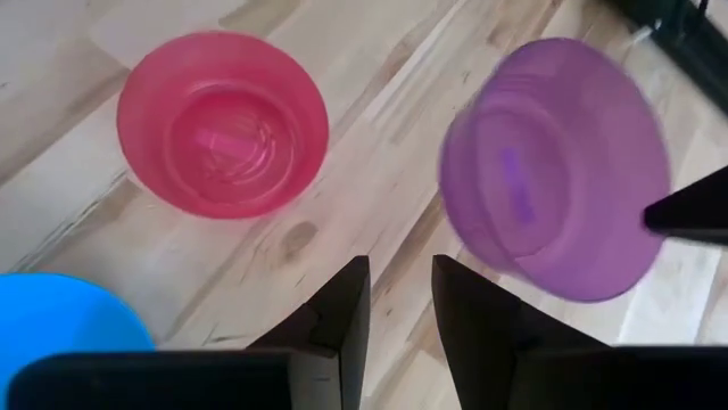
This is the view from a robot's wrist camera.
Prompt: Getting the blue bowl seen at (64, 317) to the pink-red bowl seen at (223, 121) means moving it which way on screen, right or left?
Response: Right.

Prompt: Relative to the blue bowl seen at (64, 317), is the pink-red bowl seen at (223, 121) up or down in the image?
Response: Up.

